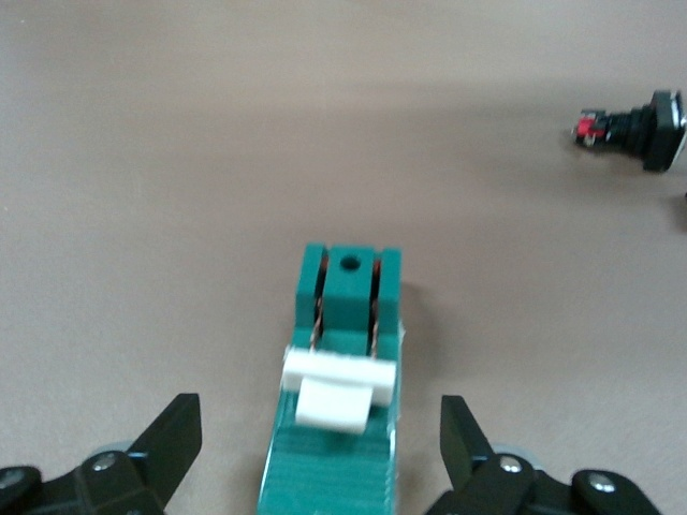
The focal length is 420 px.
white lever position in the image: (338, 390)
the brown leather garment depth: not in this picture
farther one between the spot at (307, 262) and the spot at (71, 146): the spot at (71, 146)
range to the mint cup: not visible
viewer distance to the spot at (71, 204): 10.7 in
